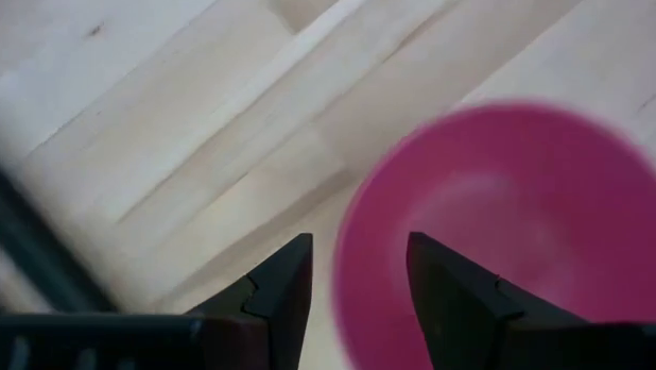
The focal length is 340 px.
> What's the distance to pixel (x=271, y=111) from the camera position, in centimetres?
Somewhere near 21.1 centimetres.
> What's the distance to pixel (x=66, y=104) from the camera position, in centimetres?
Somewhere near 20.9 centimetres.
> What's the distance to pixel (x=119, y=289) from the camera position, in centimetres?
Somewhere near 21.7 centimetres.
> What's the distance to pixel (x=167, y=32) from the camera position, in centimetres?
Somewhere near 20.7 centimetres.
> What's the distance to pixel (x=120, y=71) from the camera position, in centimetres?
Somewhere near 20.8 centimetres.
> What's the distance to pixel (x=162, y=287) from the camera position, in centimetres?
Somewhere near 21.7 centimetres.
